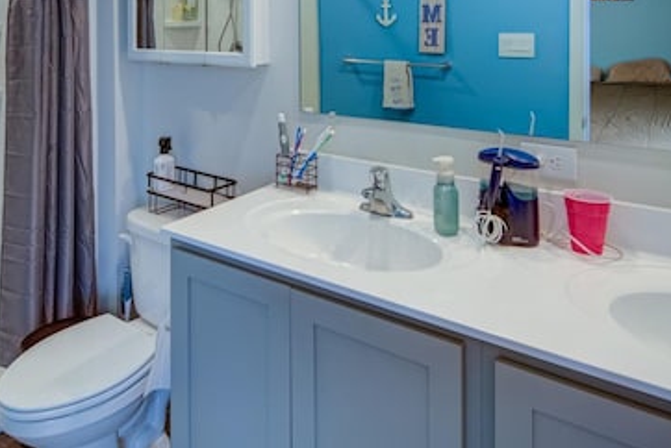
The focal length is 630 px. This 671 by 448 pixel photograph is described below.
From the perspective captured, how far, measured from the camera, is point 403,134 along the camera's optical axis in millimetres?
1685

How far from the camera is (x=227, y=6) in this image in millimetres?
1822

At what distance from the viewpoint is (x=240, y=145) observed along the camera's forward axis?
199 centimetres

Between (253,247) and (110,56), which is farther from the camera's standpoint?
(110,56)

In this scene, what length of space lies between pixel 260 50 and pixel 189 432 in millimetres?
1056

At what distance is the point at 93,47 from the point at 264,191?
90 cm

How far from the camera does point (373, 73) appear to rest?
169cm

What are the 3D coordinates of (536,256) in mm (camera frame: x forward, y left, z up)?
(1372, -412, -64)

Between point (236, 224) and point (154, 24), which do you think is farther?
point (154, 24)

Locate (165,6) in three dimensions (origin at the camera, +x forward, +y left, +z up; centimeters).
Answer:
(198, 56, 72)

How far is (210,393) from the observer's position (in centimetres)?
144

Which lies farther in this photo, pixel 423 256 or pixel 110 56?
pixel 110 56

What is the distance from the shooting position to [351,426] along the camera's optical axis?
122 centimetres

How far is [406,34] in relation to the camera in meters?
1.62

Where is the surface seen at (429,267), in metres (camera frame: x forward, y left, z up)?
(1.42, -0.20, -0.09)

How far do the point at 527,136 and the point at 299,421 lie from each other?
82cm

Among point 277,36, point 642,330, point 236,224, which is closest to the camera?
point 642,330

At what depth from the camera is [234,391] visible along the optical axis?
139 centimetres

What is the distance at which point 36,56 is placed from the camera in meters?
1.91

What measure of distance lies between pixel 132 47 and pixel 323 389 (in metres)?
1.40

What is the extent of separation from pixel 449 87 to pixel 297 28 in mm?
485

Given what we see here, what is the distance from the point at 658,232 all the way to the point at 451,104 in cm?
53

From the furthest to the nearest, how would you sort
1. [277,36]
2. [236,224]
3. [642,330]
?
[277,36], [236,224], [642,330]
